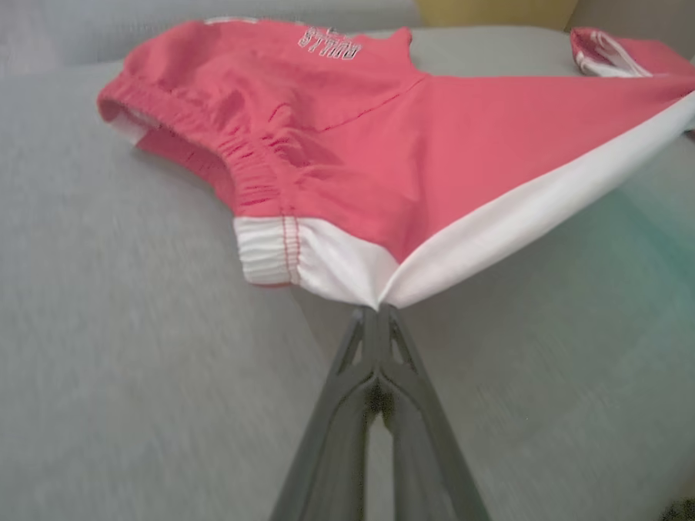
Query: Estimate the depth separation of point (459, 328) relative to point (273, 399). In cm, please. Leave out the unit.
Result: 3.1
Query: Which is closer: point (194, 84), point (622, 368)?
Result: point (622, 368)
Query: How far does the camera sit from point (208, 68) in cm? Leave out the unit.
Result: 24.8
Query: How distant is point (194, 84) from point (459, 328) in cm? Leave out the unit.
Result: 20.7
